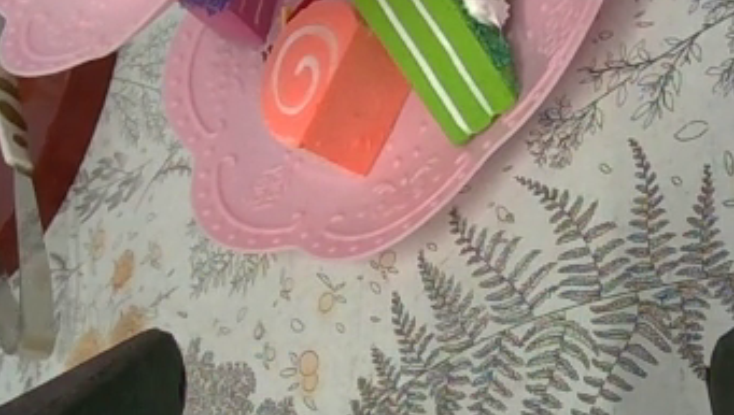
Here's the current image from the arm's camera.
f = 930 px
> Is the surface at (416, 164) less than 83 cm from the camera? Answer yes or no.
Yes
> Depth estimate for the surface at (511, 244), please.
30.0 cm
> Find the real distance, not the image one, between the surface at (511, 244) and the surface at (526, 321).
2.7 cm
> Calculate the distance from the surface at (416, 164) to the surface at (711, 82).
11.2 cm
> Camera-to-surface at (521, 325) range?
28.8 cm
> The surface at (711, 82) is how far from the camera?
26.3 cm
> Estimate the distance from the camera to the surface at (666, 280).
25.5 cm
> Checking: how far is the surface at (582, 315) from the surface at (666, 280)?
2.9 cm
